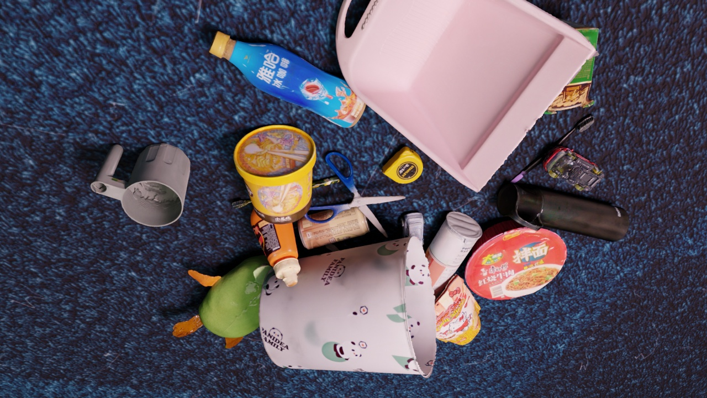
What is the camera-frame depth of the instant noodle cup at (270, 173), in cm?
77.1
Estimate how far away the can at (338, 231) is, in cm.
87.6
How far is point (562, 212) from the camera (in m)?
0.87
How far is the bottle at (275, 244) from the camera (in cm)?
82.4
